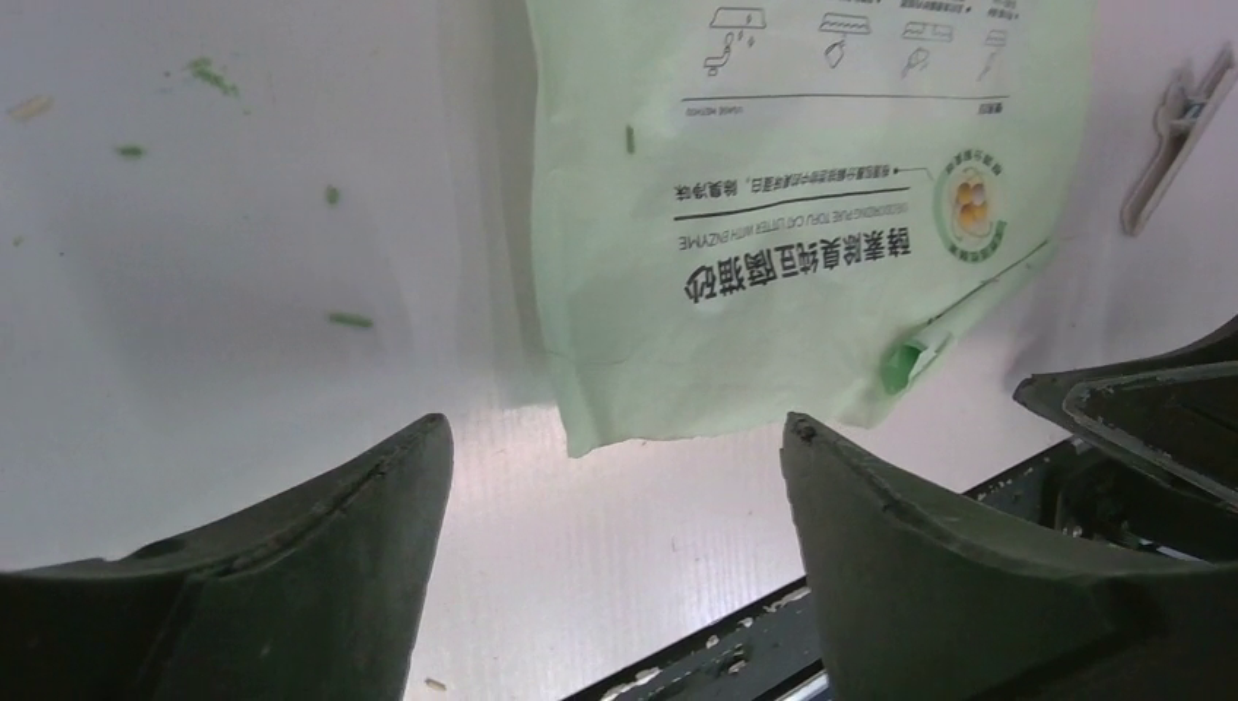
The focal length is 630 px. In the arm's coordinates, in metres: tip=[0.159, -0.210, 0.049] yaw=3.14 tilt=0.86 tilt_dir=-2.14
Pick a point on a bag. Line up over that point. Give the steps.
Bag: at (806, 154)
Spot straight below the gripper: (539, 391)
Offset right in the picture ~ 0.104 m
Offset up in the picture ~ 0.073 m
Picture right, in the arm's axes = (cos(yaw), sin(yaw)) = (cos(3.14), sin(3.14)) = (-1.000, 0.002)
Picture up, in the arm's axes = (-sin(yaw), cos(yaw)) = (-0.002, -1.000)
Move = offset right * picture right + offset up * picture up = 0.104 * (-1.000, 0.002) + 0.073 * (-0.002, -1.000) = (-0.104, -0.073) m
New position = tip + move = (0.159, -0.210) + (-0.104, -0.073) = (0.055, -0.283) m
Length of the move = sqrt((-0.104)**2 + (-0.073)**2) = 0.127 m
Lined up to begin with (within 0.02 m)? 0.127 >= 0.02, so no
